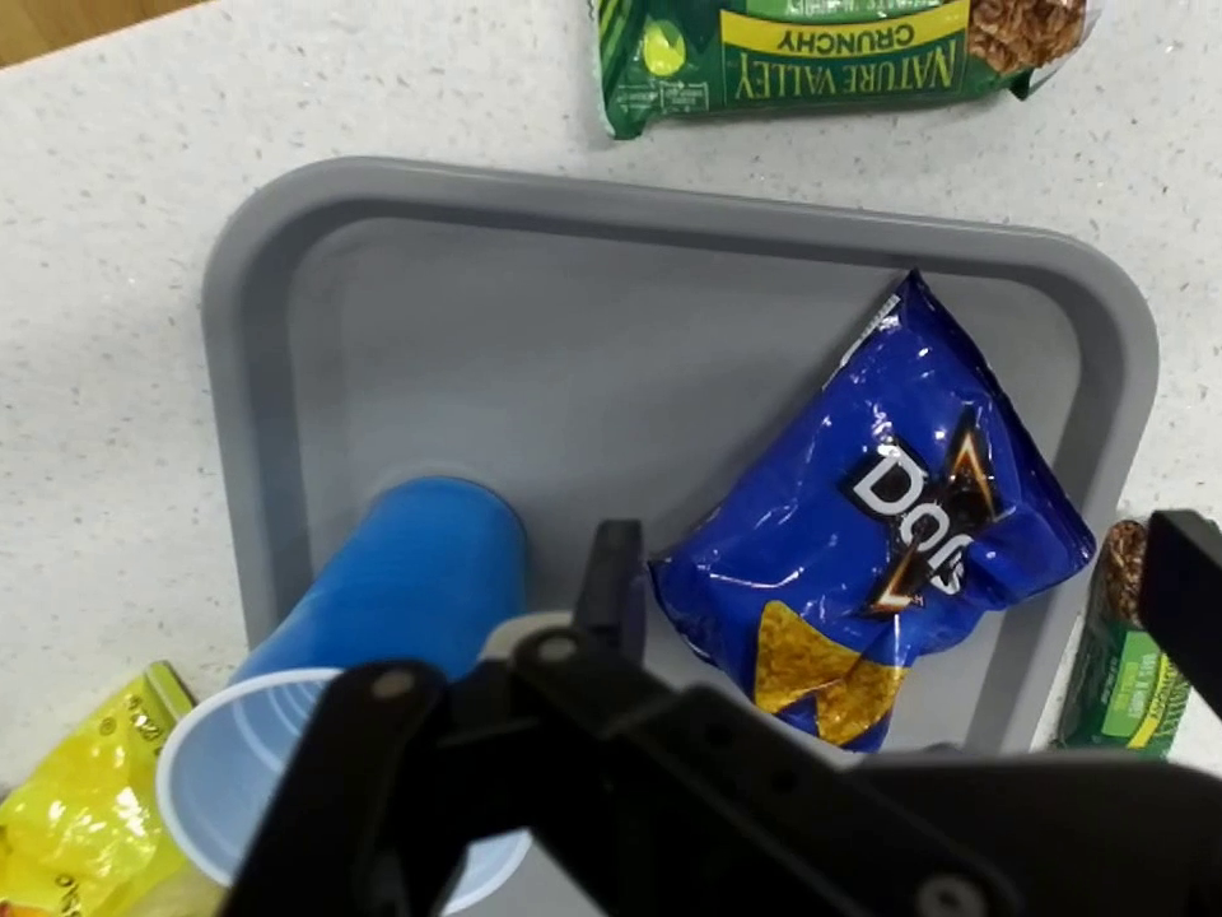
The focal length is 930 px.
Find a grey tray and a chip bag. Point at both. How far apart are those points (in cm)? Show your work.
Grey tray: at (554, 339), depth ~ 30.6 cm
Chip bag: at (894, 524), depth ~ 28.6 cm
Difference across the image ~ 12.3 cm
Depth difference = 30.6 - 28.6 = 2.0 cm
Distance = sqrt(difference across the image**2 + depth difference**2) = sqrt(12.3**2 + 2.0**2) = 12.5 cm
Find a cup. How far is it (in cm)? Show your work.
Pixel: (419, 587)
Opposite edges: (178, 842), (502, 502)
Size in pixels = sqrt((502 - 178)**2 + (842 - 502)**2) = 470 px
True size ~ 13.4 cm
Depth = focal length * true size / size in pixels = 930 * 13.4 / 470 = 26.5 cm
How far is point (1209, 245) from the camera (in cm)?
30.5
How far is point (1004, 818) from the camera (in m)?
0.086
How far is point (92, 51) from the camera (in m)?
0.261
